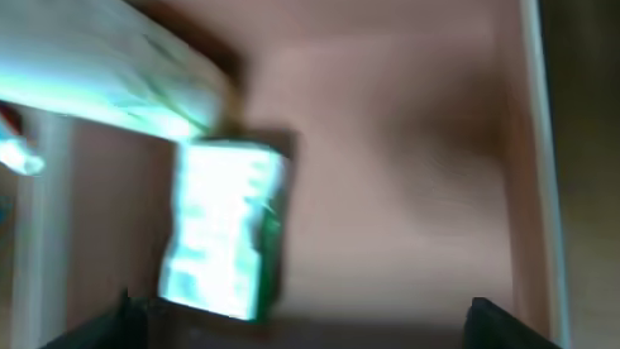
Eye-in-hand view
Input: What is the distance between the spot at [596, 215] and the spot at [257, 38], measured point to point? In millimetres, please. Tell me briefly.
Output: Roughly 180 millimetres.
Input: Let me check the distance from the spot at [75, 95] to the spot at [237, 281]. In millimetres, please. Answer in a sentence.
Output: I get 108 millimetres.
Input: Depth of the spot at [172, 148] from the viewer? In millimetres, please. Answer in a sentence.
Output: I'd say 250 millimetres.
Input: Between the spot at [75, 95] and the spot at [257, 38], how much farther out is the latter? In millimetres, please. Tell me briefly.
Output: Roughly 60 millimetres.
